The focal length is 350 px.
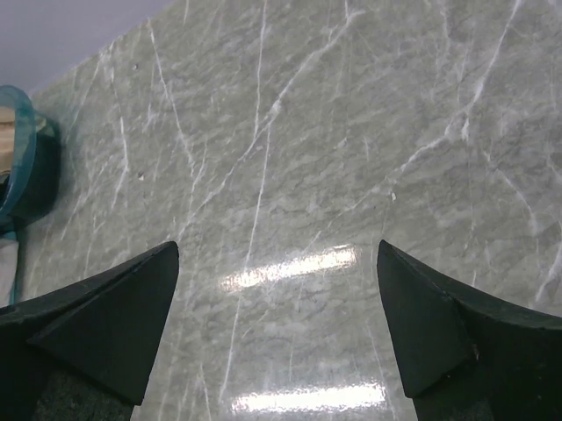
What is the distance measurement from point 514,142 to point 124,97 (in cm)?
55.4

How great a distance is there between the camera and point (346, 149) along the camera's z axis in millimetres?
377

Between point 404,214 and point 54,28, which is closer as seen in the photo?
point 404,214

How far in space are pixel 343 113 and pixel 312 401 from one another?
30.5 centimetres

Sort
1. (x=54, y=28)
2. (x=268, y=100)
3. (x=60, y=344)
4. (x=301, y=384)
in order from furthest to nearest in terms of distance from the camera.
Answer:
1. (x=54, y=28)
2. (x=268, y=100)
3. (x=301, y=384)
4. (x=60, y=344)

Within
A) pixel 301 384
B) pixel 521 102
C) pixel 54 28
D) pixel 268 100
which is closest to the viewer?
pixel 521 102

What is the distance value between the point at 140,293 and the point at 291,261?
27.5 cm

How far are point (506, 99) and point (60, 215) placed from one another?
658 millimetres

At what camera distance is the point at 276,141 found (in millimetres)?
419

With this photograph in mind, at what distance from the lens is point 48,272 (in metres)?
0.567

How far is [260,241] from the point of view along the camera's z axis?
40.2 centimetres

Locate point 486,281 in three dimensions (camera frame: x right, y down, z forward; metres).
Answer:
(0.172, 0.063, 0.297)

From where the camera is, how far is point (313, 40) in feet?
1.391

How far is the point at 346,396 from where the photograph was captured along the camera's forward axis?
0.329 metres

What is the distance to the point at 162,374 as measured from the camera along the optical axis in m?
0.428

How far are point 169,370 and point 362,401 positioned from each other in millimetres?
241

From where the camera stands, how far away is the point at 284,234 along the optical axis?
0.390 m

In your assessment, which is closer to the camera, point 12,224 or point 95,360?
point 95,360

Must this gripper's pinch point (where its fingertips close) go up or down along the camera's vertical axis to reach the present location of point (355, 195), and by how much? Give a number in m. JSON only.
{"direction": "up", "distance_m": 0.033}

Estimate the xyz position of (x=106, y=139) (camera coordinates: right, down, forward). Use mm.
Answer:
(-299, -114, 566)

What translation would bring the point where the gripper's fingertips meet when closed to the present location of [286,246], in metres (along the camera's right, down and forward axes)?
(0.004, 0.023, 0.237)

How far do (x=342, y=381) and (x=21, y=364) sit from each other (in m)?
0.319

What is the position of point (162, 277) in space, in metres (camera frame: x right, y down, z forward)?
(-0.048, 0.026, 0.131)

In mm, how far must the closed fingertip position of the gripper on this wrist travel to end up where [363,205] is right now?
225

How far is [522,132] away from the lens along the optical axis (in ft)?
1.004

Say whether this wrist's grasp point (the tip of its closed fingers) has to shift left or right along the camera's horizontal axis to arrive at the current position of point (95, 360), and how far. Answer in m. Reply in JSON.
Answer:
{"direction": "left", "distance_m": 0.044}

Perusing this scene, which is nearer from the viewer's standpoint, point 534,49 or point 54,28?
point 534,49
